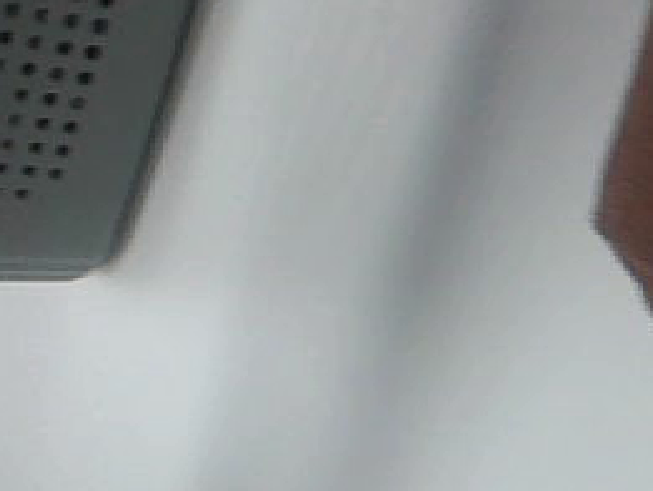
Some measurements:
Which is the far one, the spot at (x=469, y=422) or the spot at (x=278, y=136)? Tell me briefly.
That would be the spot at (x=278, y=136).
Depth to the spot at (x=331, y=108), please. In inches, please. Roughly is fine. Tell me briefly.
The spot at (x=331, y=108) sits about 14 inches away.
Please tell me the depth of the spot at (x=73, y=116) as seen from the camera. In inches, please. Roughly is fine. Tell me briefly.
Close to 16 inches.
Estimate depth: the spot at (x=43, y=159). In inches, please. Roughly is fine. Tell me briefly.
16 inches from the camera.
does the spot at (x=251, y=249) exceed 10 inches in distance from the camera
Yes.
Say the depth of the spot at (x=151, y=402). In inches, please. Roughly is fine. Tell me briefly.
The camera is 17 inches from the spot at (x=151, y=402).
Calculate the distance from the spot at (x=469, y=422) to the spot at (x=73, y=116). In inches, please. Roughly is fine. Tell me briefly.
approx 7 inches
The spot at (x=251, y=249) and the spot at (x=43, y=159): distance, in inches? Roughly is fine. Tell me briefly.
Straight line: 3 inches.
